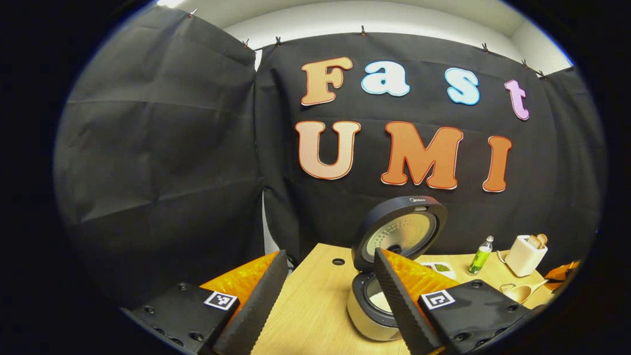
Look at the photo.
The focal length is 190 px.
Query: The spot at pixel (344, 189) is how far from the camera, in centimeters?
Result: 85.5 centimeters
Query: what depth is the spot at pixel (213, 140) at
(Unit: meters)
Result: 0.716 meters
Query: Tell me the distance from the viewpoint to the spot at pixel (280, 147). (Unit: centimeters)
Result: 102.4 centimeters
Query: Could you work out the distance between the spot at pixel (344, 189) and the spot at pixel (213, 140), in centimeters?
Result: 65.2 centimeters
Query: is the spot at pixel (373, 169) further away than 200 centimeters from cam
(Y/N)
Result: N
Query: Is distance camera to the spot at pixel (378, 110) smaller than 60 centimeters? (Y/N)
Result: N
